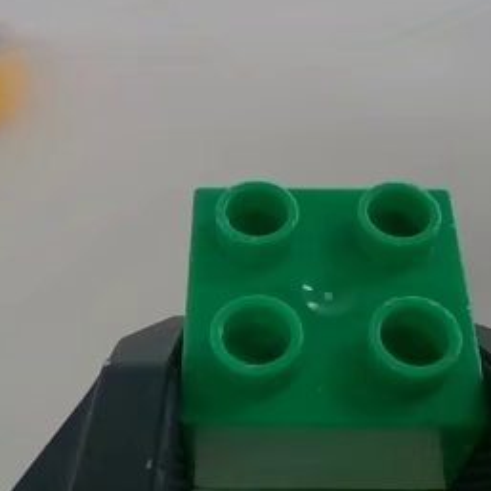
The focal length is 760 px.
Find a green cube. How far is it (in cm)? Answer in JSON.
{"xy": [333, 360], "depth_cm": 8.0}
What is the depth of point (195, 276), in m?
0.087
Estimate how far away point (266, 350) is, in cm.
8.3
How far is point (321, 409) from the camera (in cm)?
7.7
